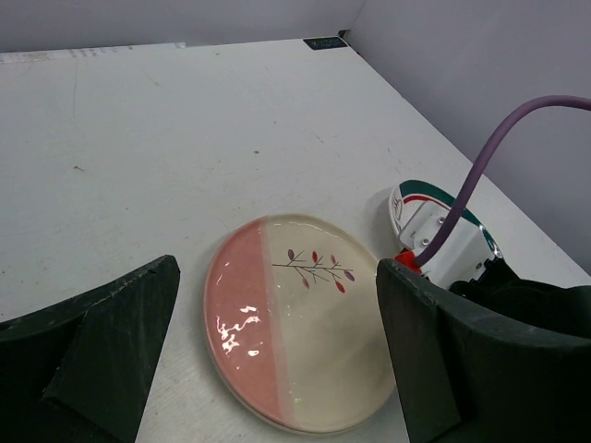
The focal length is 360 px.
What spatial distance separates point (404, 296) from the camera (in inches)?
4.49

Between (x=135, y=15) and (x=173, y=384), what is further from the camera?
(x=135, y=15)

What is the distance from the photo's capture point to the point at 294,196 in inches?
17.93

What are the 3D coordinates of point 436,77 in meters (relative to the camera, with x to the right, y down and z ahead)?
(0.291, -0.292, 0.709)

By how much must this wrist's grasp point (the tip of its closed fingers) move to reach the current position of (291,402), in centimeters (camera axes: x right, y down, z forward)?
(0.8, 12.9, 14.7)

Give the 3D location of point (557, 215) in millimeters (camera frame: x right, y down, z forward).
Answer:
(476, -17, 635)

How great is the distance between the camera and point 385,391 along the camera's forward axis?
331mm

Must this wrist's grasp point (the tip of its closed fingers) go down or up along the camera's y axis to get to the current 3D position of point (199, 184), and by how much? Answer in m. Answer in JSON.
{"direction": "up", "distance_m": 0.063}

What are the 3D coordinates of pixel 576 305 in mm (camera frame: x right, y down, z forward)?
(137, 39, 171)

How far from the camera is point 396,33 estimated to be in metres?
0.739

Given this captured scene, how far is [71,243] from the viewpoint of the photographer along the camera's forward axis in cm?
32.4

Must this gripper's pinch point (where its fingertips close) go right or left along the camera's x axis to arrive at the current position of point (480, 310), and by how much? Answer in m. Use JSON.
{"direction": "right", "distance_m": 0.053}

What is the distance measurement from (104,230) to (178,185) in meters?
0.092

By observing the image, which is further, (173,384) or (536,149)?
(536,149)

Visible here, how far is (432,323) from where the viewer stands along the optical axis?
0.298ft

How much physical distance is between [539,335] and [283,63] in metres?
0.631

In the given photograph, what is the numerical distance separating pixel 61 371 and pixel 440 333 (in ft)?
0.280

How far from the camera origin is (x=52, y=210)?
334mm

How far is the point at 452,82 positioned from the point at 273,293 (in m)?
0.586

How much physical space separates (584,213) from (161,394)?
2.298ft

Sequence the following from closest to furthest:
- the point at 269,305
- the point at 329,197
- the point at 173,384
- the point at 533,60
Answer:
1. the point at 173,384
2. the point at 269,305
3. the point at 329,197
4. the point at 533,60

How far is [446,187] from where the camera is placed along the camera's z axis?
0.588 meters

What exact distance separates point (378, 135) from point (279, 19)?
28.9cm

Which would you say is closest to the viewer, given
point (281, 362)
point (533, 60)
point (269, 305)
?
point (281, 362)

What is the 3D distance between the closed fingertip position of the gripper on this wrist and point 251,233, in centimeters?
22.3

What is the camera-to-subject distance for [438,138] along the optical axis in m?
0.668
